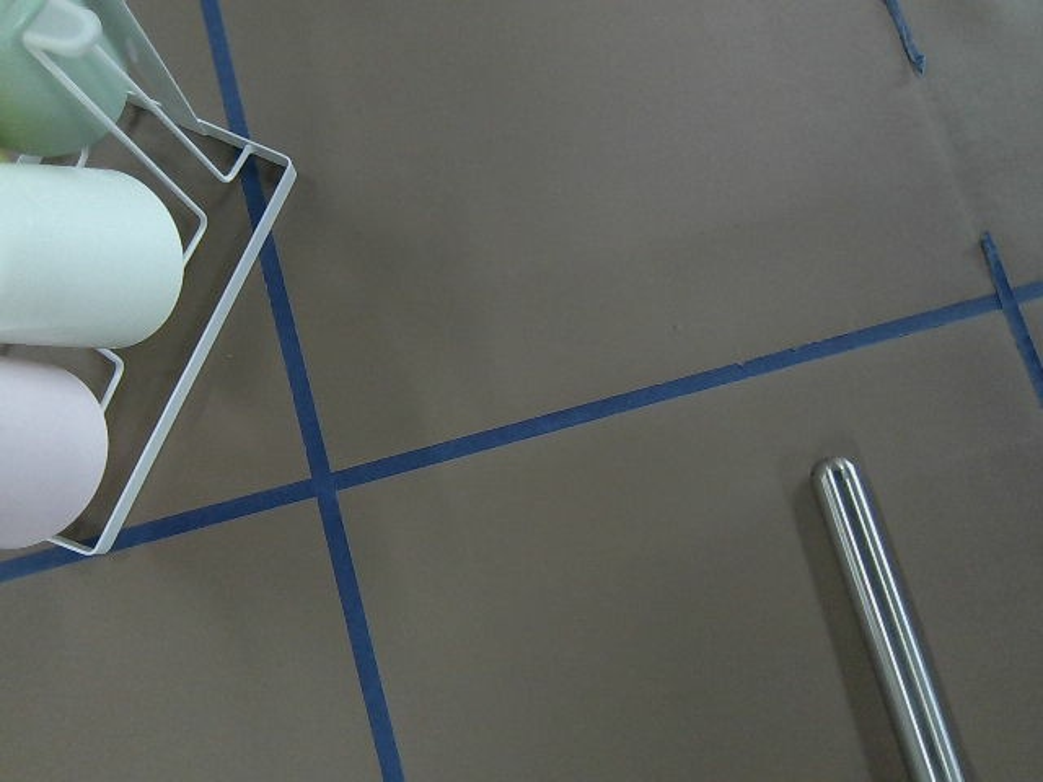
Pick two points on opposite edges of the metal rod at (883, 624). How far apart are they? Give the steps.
Real size ≈ 2.6 cm
Edge pixels: (864, 631), (910, 615)
Size in the image = sqrt((910 - 864)^2 + (631 - 615)^2) = 49 px
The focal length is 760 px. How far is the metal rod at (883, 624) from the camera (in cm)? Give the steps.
Depth = focal length * real size / size in the image = 760 * 2.6 / 49 = 40.3 cm
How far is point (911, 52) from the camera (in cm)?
46.2
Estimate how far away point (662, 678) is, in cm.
38.8
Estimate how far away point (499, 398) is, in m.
0.407
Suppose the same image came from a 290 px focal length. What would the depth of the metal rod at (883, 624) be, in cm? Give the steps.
Depth = focal length * real size / size in the image = 290 * 2.6 / 49 = 15.4 cm
